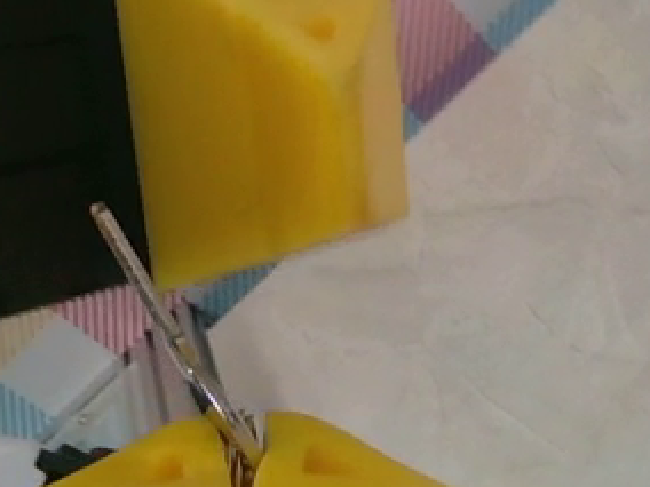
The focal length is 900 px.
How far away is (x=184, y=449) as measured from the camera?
0.280ft

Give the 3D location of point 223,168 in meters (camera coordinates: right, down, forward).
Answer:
(-0.012, -0.009, 0.107)

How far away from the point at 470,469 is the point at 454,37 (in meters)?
0.404

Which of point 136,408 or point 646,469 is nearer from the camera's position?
point 646,469

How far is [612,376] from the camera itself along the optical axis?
0.478 m

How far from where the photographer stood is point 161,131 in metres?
0.122

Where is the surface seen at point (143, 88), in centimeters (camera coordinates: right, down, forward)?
(-2.6, -2.2, 12.3)

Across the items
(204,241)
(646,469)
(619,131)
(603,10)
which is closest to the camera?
(204,241)

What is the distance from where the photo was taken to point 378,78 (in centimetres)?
9.0

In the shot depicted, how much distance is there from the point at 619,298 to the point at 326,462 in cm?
44.8

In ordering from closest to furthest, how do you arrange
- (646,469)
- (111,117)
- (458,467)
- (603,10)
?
(111,117) → (646,469) → (458,467) → (603,10)

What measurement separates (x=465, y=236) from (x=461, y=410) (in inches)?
5.16

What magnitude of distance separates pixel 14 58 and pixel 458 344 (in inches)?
17.82

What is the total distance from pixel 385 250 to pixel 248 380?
5.52 inches

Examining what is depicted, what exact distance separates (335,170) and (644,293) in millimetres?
442

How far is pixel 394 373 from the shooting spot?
1.913 ft

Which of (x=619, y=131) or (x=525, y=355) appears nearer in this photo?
(x=525, y=355)

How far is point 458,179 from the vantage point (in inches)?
25.65

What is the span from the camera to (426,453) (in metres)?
0.527

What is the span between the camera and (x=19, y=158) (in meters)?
0.140

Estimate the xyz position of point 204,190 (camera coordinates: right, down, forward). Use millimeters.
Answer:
(-15, -7, 114)

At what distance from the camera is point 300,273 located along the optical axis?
0.718 meters

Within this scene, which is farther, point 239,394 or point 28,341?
point 28,341
